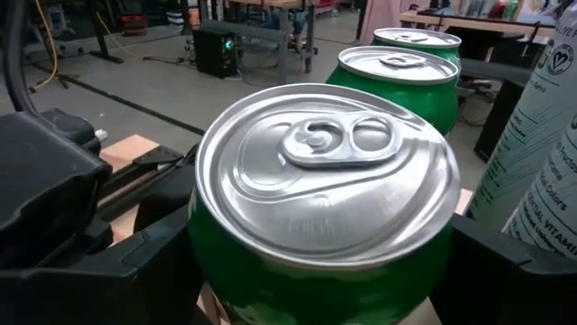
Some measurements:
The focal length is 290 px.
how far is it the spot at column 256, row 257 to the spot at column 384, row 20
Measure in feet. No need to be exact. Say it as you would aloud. Thirteen feet.
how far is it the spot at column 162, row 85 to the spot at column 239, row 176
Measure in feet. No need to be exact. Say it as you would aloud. Eleven feet.
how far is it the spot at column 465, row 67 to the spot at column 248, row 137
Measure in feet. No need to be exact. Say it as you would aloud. Nine feet.
